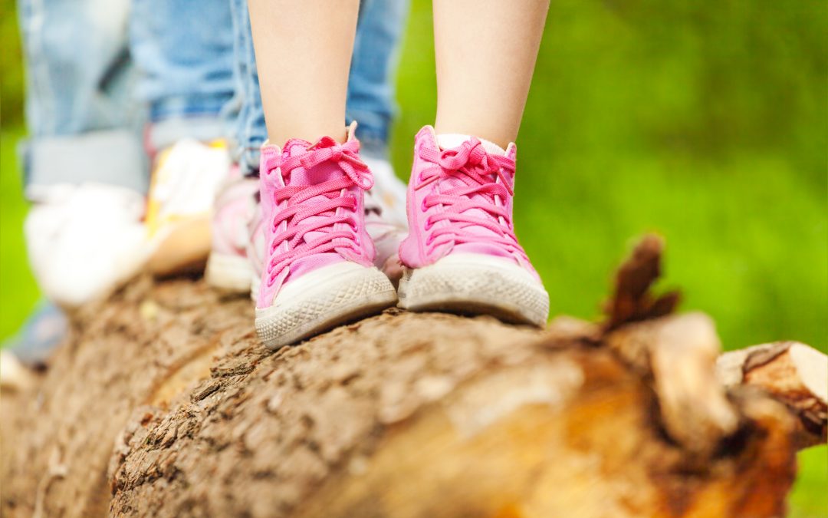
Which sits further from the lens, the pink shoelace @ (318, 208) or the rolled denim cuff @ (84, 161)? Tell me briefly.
The rolled denim cuff is more distant.

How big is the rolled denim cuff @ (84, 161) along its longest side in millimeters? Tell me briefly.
Around 106 mm long.

